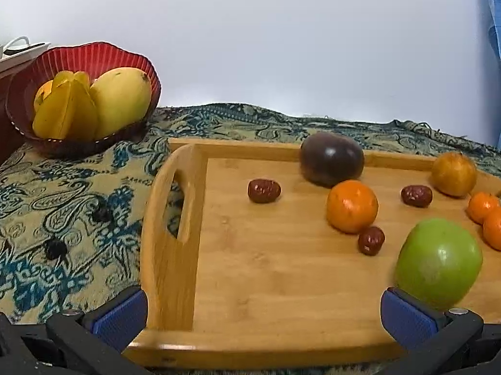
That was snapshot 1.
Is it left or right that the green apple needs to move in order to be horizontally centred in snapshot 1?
Left

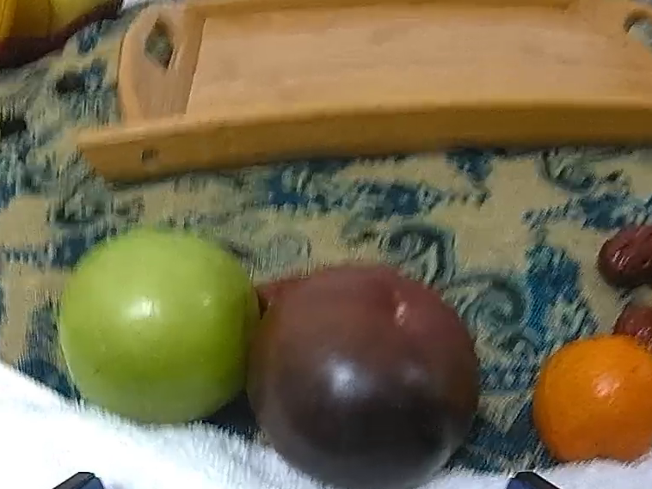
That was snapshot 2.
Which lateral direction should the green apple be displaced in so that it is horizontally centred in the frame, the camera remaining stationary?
Right

